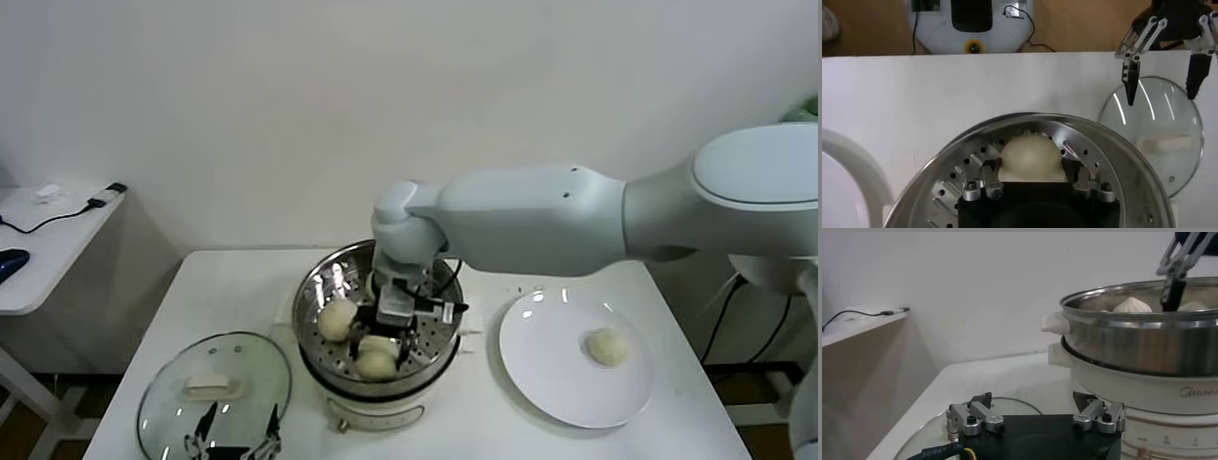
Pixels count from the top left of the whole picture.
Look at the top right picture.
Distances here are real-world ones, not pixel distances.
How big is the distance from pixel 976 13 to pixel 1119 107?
2.264 ft

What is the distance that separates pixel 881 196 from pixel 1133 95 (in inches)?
17.61

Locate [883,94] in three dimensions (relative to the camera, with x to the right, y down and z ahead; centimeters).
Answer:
(-24.7, -3.7, 35.6)

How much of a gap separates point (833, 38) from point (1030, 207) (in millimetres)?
1343

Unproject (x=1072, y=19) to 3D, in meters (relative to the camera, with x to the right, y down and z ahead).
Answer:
(0.304, -0.579, 1.226)

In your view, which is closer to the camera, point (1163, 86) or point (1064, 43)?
point (1163, 86)

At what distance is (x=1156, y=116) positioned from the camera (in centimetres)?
47.0

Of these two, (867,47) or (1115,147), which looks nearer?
(1115,147)

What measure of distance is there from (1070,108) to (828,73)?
44.0 centimetres

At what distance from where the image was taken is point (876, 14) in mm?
1035

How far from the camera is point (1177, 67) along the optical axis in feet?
1.59

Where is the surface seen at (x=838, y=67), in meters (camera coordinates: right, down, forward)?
(-0.313, -0.080, 0.342)

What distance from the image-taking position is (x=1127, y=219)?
0.914 ft

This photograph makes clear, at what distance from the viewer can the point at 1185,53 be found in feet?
1.61

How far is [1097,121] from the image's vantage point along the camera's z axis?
1.446ft

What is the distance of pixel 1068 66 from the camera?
43.0 centimetres

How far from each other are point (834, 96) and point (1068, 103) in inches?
16.72

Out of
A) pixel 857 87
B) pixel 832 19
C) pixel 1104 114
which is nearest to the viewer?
pixel 857 87

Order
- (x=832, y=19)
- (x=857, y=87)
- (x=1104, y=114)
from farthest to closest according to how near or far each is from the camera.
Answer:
(x=832, y=19), (x=1104, y=114), (x=857, y=87)

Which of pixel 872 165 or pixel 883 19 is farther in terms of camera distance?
pixel 883 19

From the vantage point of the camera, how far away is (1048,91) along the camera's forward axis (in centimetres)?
41.8

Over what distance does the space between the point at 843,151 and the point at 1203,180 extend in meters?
0.77

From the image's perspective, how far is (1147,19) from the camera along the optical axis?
0.800 feet
